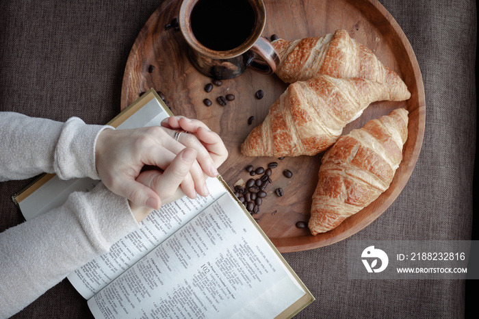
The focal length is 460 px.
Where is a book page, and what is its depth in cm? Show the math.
Pixel: (141, 241)
Edge pixels: (75, 287), (220, 183)
Size in the image = √((220 - 75)² + (287 - 183)²) = 178 px
Real size ≈ 17.9 cm
Distance = focal length × real size / size in the image = 460 × 17.9 / 178 = 46.3 cm
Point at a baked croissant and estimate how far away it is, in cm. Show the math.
Pixel: (312, 116)
Edge pixels: (241, 150), (383, 83)
Size in the image = √((383 - 241)² + (150 - 83)²) = 157 px
Real size ≈ 15.6 cm
Distance = focal length × real size / size in the image = 460 × 15.6 / 157 = 45.7 cm
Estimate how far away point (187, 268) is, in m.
0.455
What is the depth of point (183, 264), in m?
0.455
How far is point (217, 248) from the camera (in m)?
0.454
